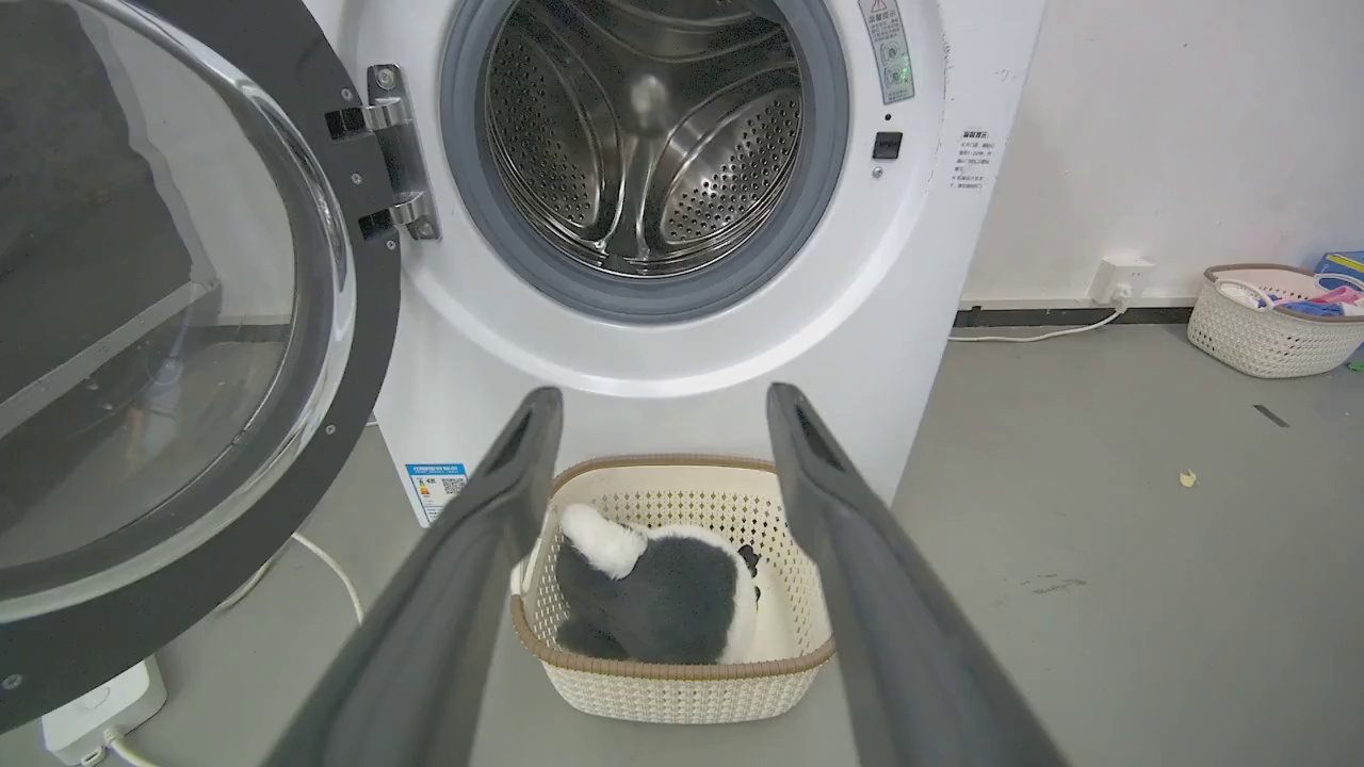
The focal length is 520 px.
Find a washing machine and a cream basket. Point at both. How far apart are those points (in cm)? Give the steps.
Washing machine: at (405, 209), depth ≈ 43.2 cm
Cream basket: at (717, 493), depth ≈ 60.6 cm
Gap in the image plane ≈ 39.1 cm
Depth gap = 60.6 − 43.2 = 17.4 cm
Distance = √(gap in the image plane² + depth gap²) = √(39.1² + 17.4²) = 42.8 cm
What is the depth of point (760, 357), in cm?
54.3
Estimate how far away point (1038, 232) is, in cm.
102.6
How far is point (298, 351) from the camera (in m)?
0.355
